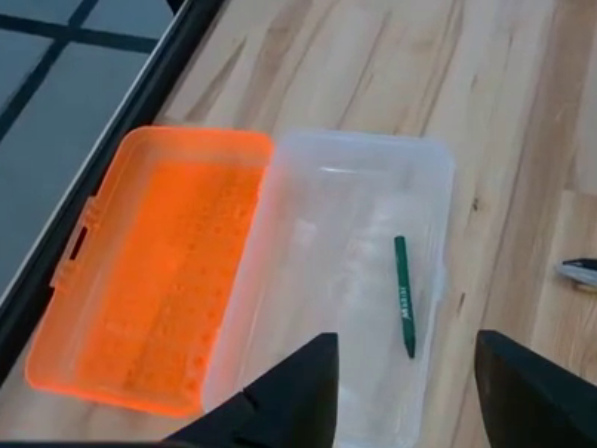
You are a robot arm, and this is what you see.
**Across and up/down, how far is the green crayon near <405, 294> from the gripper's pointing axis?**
1.6 cm right, then 7.1 cm down.

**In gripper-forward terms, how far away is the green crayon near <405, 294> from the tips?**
Approx. 20.8 cm.

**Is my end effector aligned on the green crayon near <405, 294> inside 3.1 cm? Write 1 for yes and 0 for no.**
0

